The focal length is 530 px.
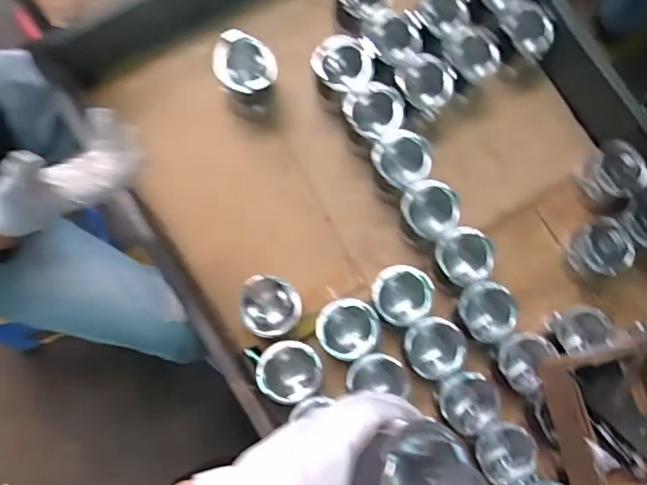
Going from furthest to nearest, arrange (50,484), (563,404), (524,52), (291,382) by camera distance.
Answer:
(50,484) > (524,52) > (291,382) > (563,404)

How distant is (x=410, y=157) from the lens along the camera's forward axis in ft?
2.538

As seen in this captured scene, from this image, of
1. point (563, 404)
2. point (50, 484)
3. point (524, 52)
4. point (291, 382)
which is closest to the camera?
point (563, 404)

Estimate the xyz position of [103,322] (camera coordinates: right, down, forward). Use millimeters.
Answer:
(-354, 133, 872)

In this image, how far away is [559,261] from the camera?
0.797m

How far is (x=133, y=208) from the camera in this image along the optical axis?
732mm

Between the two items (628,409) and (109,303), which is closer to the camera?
(628,409)

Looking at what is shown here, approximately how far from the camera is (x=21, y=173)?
49.0 centimetres

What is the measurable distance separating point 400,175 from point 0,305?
2.089 ft

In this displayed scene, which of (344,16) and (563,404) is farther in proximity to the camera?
(344,16)

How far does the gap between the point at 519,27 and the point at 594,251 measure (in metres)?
0.366

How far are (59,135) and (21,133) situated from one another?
0.065 m

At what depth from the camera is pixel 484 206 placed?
33.93 inches

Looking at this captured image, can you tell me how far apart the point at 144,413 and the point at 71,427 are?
182 millimetres

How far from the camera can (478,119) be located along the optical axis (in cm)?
86.3

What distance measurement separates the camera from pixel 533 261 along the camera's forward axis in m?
0.790

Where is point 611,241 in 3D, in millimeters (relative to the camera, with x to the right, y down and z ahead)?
(427, -1, 758)

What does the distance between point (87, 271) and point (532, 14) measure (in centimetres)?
79.7

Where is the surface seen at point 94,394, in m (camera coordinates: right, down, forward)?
(-0.559, 0.379, 1.307)

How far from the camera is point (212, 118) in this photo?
0.825m

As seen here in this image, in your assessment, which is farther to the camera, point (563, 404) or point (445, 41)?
point (445, 41)

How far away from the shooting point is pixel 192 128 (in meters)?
0.839

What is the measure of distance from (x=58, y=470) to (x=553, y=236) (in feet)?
4.093
